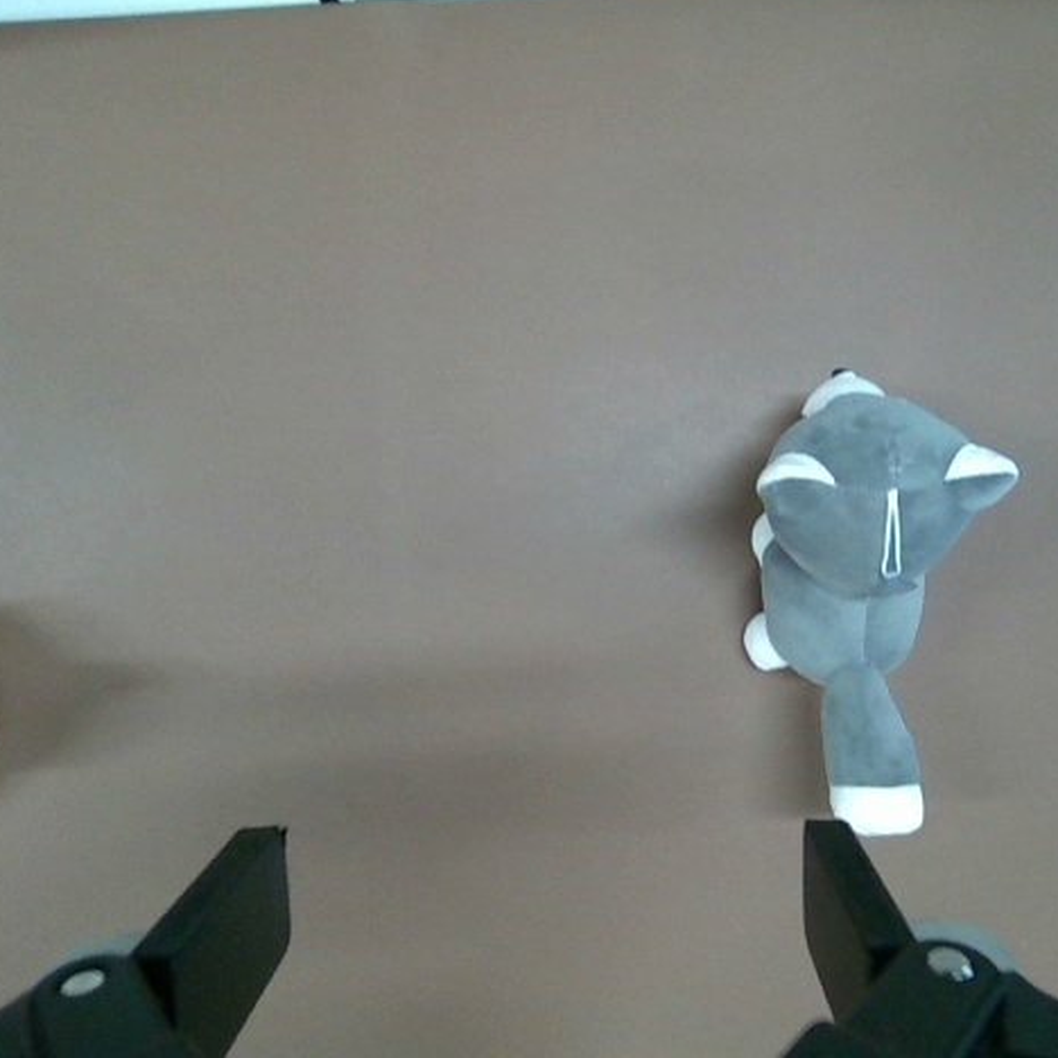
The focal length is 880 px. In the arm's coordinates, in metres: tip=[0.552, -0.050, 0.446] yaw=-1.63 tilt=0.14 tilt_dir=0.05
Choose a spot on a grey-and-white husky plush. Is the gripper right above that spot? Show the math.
Grey-and-white husky plush: at (860, 548)
Spot straight below the gripper: (594, 619)
Gap right in the image ≈ 0.147 m
Gap up in the image ≈ 0.049 m
Image right, in the arm's axes = (cos(yaw), sin(yaw)) = (cos(-1.63), sin(-1.63)) = (-0.059, -0.998)
Image up, in the arm's axes = (-sin(yaw), cos(yaw)) = (0.998, -0.059)
Move = gap right × image right + gap up × image up = 0.147 × (-0.059, -0.998) + 0.049 × (0.998, -0.059) = (0.040, -0.150) m
Goal = tip + move = (0.552, -0.050) + (0.040, -0.150) = (0.592, -0.200) m
Distance to move = √(0.040² + (-0.150)²) = 0.155 m
Lined up (within 0.02 m)? 0.155 ≥ 0.02, so no
